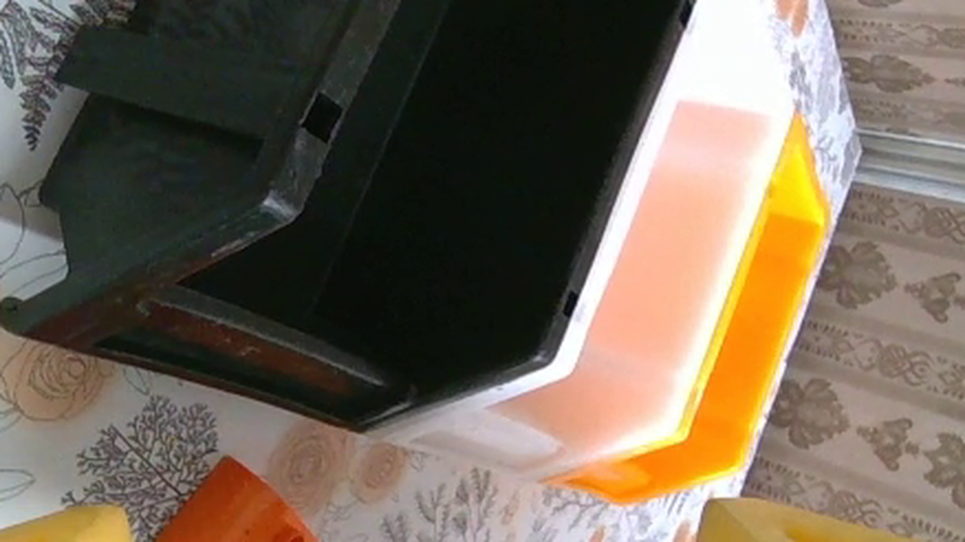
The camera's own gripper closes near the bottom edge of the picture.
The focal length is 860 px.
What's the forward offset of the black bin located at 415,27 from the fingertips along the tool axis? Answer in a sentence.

The fingertips would draw level with the black bin located at 415,27 after a forward move of 20.2 cm.

